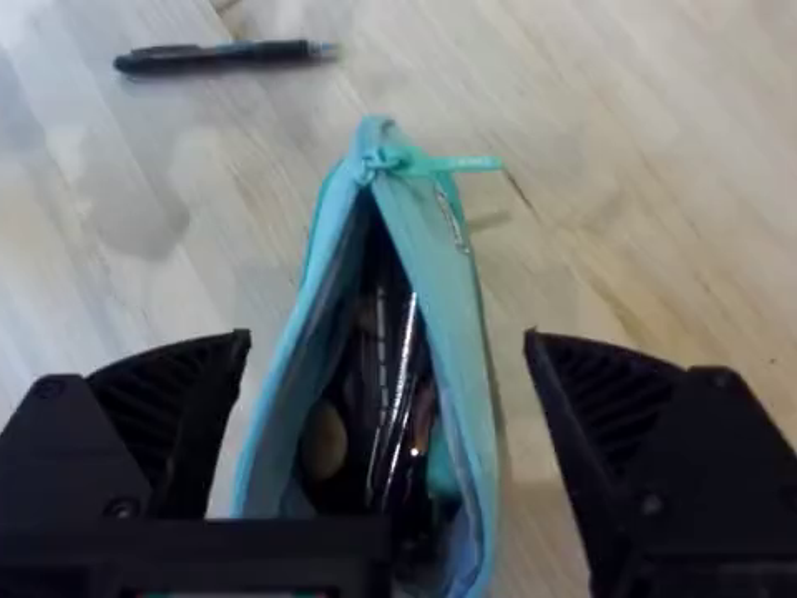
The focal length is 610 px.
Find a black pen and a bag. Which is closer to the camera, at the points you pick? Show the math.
Black pen: pixel (160, 58), depth: about 38.6 cm
Bag: pixel (387, 185), depth: about 24.9 cm
Comparison: 24.9 < 38.6
Closer to the camera: bag
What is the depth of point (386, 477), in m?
0.283
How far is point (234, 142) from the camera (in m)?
0.374
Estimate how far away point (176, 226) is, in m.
0.367
